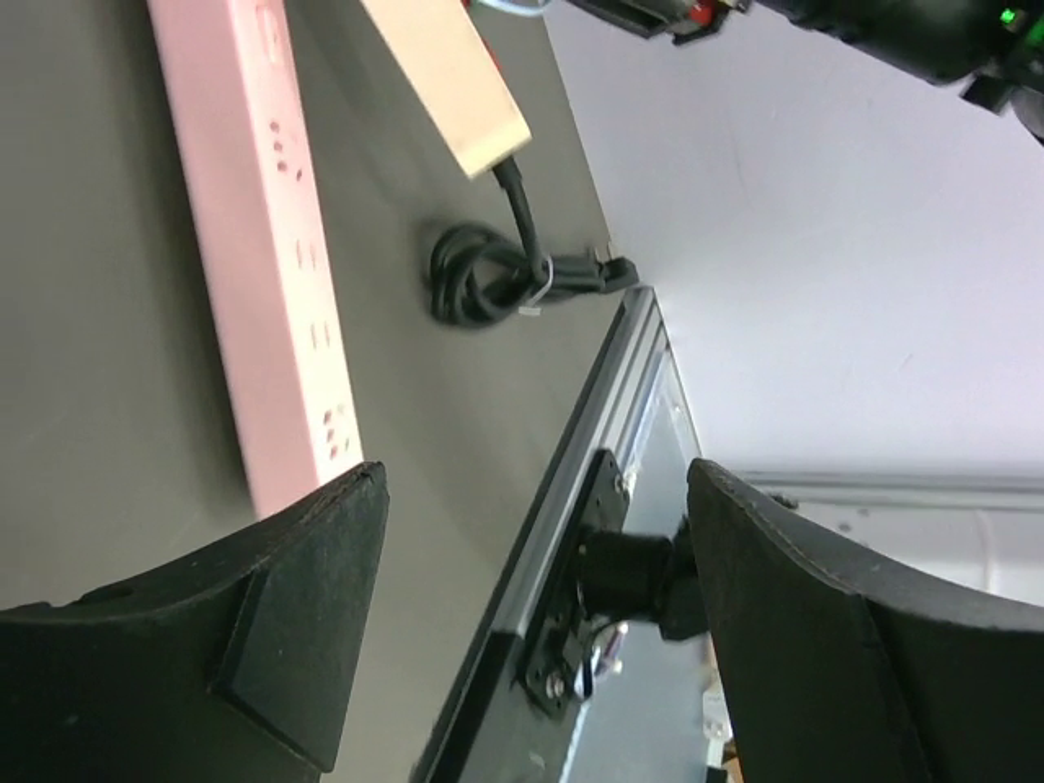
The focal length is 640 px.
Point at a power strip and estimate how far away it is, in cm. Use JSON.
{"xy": [225, 56], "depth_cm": 19.3}
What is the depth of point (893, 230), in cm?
53.7
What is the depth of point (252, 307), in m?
0.21
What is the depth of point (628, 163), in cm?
57.4
